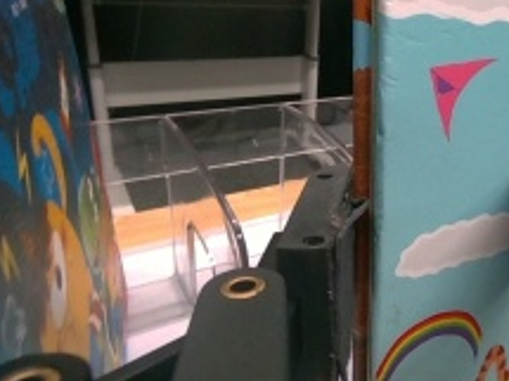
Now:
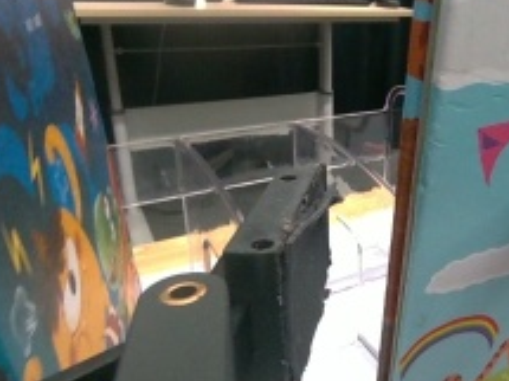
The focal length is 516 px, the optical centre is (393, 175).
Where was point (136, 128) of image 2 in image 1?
[114, 85]
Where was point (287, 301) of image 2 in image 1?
on the gripper
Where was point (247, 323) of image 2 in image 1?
on the gripper
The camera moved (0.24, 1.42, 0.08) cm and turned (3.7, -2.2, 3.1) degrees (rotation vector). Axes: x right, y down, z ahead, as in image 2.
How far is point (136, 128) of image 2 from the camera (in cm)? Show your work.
Match in image 1: (114, 85)
Lens distortion: small
Corrected for the turn = (114, 85) rotated by (-3.7, 2.2, -3.1) degrees = (138, 135)
Parallax in y = 135 - 128 = 7 px, too small to triangulate
Depth ≈ 172.0 cm
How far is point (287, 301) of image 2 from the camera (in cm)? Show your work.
Match in image 1: it moves with the camera, so can't triangulate
Depth ≈ 7.4 cm
